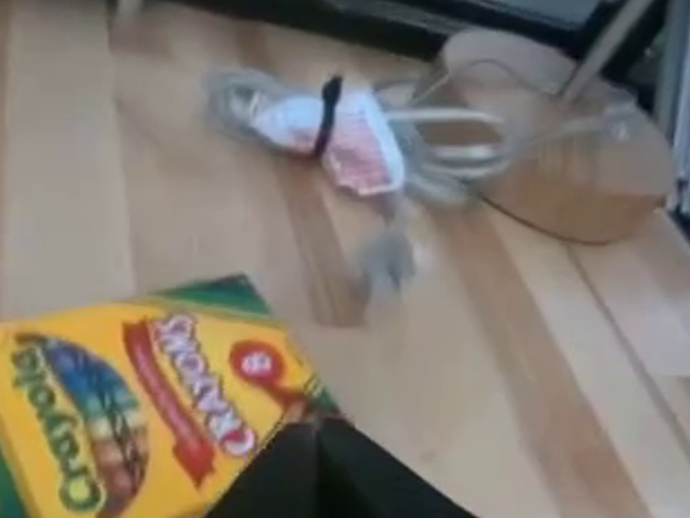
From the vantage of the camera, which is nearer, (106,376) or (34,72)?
(106,376)

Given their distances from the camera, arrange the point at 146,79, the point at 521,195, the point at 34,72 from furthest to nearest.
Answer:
1. the point at 521,195
2. the point at 146,79
3. the point at 34,72

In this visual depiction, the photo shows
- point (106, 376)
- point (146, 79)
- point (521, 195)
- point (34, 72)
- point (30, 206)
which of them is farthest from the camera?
point (521, 195)

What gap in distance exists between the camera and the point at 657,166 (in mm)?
400

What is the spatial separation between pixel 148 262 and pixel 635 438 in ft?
0.651

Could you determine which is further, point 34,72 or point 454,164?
point 454,164

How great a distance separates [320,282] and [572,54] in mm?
290

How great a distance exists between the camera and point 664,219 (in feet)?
1.443

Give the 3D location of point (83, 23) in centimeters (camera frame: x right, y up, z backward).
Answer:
(-12.4, 11.1, -33.7)

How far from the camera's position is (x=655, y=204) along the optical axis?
387 mm

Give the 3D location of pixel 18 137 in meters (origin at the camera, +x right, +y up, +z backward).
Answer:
(-0.124, 0.046, -0.265)

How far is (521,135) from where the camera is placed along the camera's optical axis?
0.355m

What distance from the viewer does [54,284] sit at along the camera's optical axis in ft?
0.734

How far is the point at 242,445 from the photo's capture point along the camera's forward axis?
0.199 metres

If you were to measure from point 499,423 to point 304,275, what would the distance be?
0.292 ft

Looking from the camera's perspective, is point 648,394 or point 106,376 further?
point 648,394

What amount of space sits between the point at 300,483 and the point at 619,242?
0.352 metres

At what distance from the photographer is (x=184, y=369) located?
0.207m

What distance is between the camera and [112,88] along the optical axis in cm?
31.2

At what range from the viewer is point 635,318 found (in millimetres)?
354

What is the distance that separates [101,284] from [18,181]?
0.174 ft

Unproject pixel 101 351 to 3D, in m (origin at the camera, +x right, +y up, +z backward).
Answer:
(-0.070, -0.026, -0.199)

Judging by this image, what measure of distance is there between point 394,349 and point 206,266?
0.247 feet
